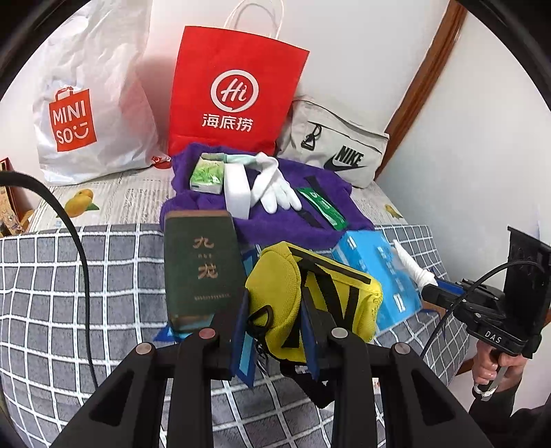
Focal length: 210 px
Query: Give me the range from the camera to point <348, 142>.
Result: About 45.2 centimetres.
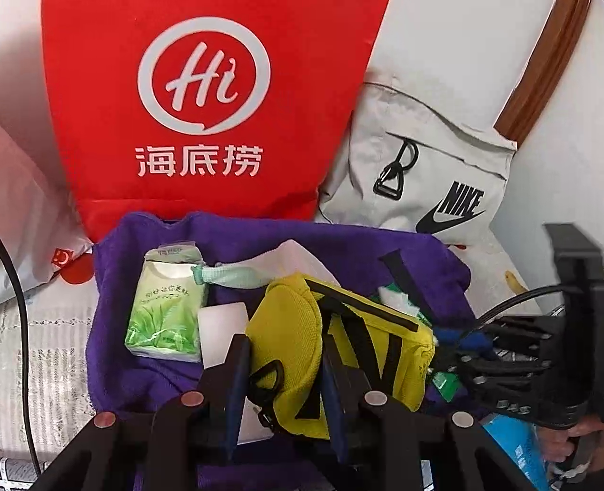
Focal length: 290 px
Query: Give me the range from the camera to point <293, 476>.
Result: About 12.8 centimetres.
